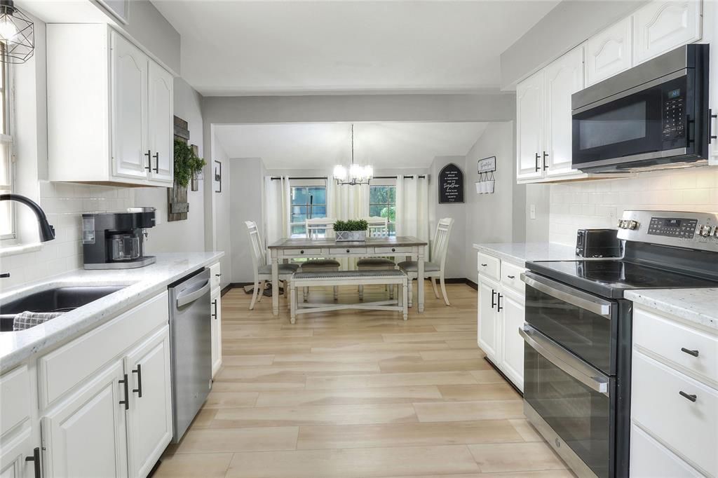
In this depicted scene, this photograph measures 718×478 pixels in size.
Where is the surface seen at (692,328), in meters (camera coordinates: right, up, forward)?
(1.00, -0.27, 1.36)

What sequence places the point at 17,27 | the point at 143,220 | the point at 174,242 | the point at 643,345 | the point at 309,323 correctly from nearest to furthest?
the point at 643,345
the point at 17,27
the point at 143,220
the point at 174,242
the point at 309,323

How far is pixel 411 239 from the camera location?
5680 mm

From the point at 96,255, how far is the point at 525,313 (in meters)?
2.32

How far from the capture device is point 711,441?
4.16ft

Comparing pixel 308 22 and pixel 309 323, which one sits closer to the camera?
pixel 308 22

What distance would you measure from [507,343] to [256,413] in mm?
1618

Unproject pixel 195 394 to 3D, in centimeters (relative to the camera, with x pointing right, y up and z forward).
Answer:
(-90, -86, 249)

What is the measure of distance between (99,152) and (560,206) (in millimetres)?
3051

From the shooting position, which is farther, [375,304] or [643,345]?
[375,304]

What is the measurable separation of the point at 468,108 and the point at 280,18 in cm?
270

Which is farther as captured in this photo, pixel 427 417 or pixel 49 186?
pixel 427 417

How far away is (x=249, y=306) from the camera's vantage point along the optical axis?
5312 mm

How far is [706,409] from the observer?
129 cm

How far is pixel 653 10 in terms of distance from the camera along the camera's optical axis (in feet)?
6.57

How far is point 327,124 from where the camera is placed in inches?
235

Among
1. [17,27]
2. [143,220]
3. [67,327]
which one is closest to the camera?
[67,327]

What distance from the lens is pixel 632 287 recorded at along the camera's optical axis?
5.54 feet

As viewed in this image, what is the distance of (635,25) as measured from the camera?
2127mm

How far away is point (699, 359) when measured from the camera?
1.31 metres

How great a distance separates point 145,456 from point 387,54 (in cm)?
306

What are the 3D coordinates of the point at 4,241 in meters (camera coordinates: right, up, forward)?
(-1.55, -0.01, 1.99)

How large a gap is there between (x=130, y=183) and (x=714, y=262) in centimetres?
283
